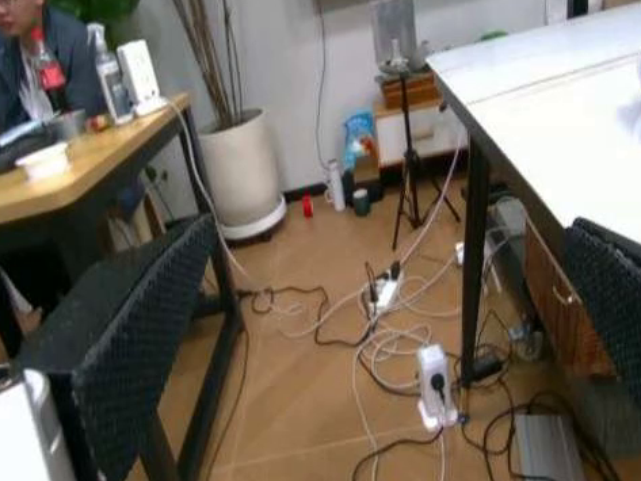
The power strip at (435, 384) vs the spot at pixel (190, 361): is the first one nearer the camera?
Yes
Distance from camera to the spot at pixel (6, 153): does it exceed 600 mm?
Yes
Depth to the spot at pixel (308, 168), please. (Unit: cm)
About 266.2 cm
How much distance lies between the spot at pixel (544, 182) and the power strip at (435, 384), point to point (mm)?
About 902 mm
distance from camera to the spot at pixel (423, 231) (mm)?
About 2008 mm
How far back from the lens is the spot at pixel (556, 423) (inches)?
About 42.2 in
